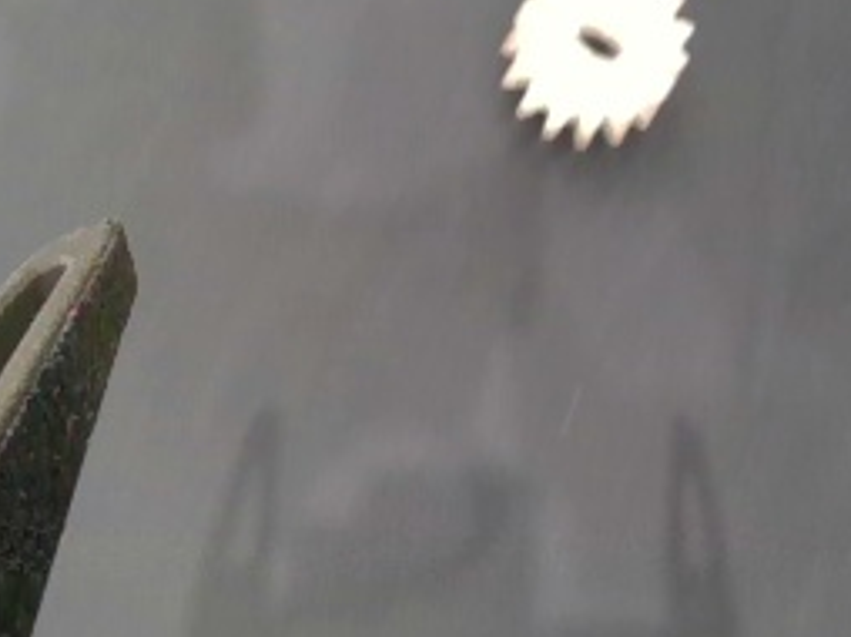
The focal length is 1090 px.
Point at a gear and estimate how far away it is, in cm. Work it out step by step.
Location: (601, 31)
Endpoints: (522, 4), (669, 92)
Span in the image = √((669 - 522)² + (92 - 4)²) = 171 px
True span ≈ 4.2 cm
Depth = focal length × true span / span in the image = 1090 × 4.2 / 171 = 26.8 cm
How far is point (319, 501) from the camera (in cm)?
26.9
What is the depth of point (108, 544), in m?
0.264
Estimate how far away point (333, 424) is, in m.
0.272
